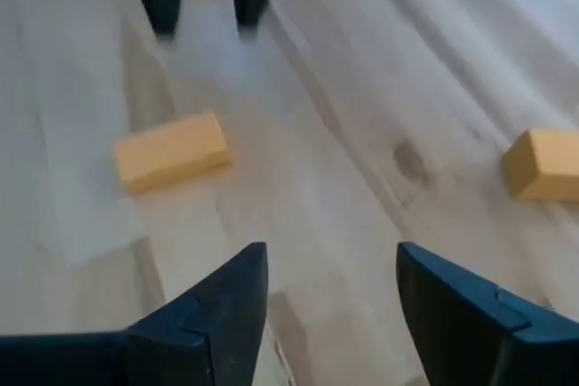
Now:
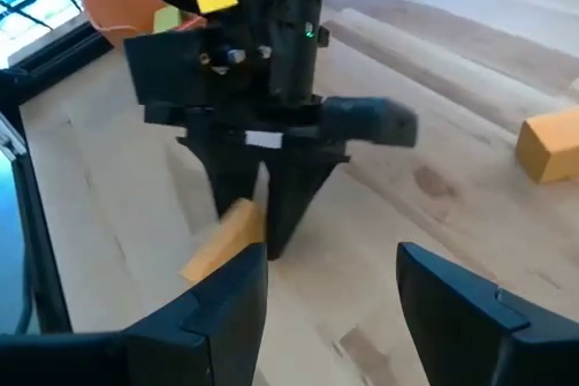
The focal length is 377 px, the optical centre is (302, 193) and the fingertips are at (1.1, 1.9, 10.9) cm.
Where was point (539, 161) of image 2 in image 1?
[524, 177]
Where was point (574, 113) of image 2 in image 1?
[575, 140]
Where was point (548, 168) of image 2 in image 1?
[530, 187]
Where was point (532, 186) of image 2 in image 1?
[506, 198]
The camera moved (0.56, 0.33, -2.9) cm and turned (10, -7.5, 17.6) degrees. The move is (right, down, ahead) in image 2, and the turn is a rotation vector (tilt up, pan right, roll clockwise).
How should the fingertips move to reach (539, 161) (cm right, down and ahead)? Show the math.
Same point in image 1: (524, 177)
Lens distortion: small
Corrected for the turn = (524, 177) rotated by (-10, 7.5, -17.6) degrees = (587, 163)
Disparity in x = 587 - 539 = 48 px
Pixels from centre = 587 - 302 = 285 px
Depth = (focal length * move right - pixels from centre * move ahead) / disparity = (377 * 0.56 - 285 * (-2.9)) / 48 = (211.12 - (-826.5)) / 48 = 1037.62 / 48 = 21.6 cm
Right of the camera = (x - centre x) * depth / focal length = (539 - 302) * 21.6 / 377 = 13.6 cm
Down from the camera = (y - centre y) * depth / focal length = (161 - 193) * 21.6 / 377 = -1.8 cm
Offset = (right, down, depth) - fingertips = (13.6, -1.8, 21.6) - (1.1, 1.9, 10.9) = (12.5, -3.7, 10.7) cm
Is that point where the fingertips would close? no
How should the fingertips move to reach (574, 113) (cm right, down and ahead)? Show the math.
Same point in image 1: (575, 140)
Lens distortion: small
Corrected for the turn = (575, 140) rotated by (-10, 7.5, -17.6) degrees = (626, 109)
Disparity in x = 626 - 574 = 52 px
Pixels from centre = 626 - 302 = 324 px
Depth = (focal length * move right - pixels from centre * move ahead) / disparity = (377 * 0.56 - 324 * (-2.9)) / 52 = (211.12 - (-939.6)) / 52 = 1150.72 / 52 = 22.1 cm
Right of the camera: about 16.1 cm
Down from the camera: about -4.7 cm
Offset = (right, down, depth) - fingertips = (16.1, -4.7, 22.1) - (1.1, 1.9, 10.9) = (15.0, -6.6, 11.2) cm
Is that point where the fingertips would close? no
